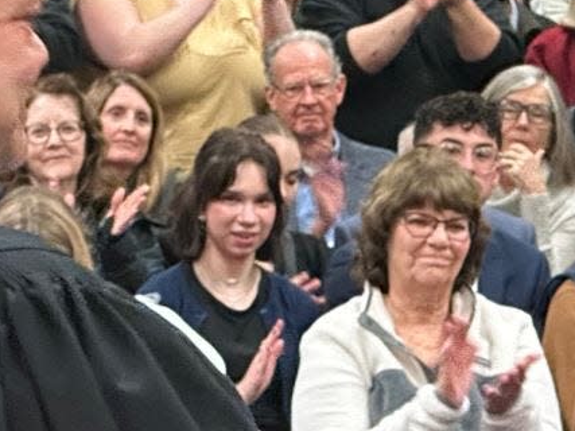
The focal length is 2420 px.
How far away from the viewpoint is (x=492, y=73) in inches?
307

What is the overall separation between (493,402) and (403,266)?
0.52 meters

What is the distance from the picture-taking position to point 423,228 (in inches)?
209

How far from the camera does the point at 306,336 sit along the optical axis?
5.17 meters

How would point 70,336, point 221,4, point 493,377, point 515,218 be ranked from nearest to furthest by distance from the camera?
point 70,336
point 493,377
point 515,218
point 221,4

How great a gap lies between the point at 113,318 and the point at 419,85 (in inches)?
217

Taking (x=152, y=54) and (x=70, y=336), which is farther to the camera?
(x=152, y=54)

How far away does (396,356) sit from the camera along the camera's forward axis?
5.15m

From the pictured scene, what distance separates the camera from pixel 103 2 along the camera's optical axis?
7.29 m

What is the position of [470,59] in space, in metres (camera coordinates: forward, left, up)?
(7.71, -0.58, 0.50)

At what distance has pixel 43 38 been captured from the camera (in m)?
7.02

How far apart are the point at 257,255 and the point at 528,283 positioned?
846 mm

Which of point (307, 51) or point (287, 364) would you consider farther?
point (307, 51)

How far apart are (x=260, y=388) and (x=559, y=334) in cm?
78

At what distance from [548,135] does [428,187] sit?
1831 millimetres

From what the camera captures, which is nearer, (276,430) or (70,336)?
(70,336)

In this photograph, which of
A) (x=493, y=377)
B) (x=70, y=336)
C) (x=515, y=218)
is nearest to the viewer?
(x=70, y=336)

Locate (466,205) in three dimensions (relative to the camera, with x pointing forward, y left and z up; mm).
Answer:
(5347, -396, 23)

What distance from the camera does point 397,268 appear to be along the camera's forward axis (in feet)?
17.3

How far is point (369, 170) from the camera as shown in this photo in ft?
23.4

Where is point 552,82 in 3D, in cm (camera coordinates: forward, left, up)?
(728, -80, 40)

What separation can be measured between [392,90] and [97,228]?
5.09 ft

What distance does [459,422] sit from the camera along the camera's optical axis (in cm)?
500
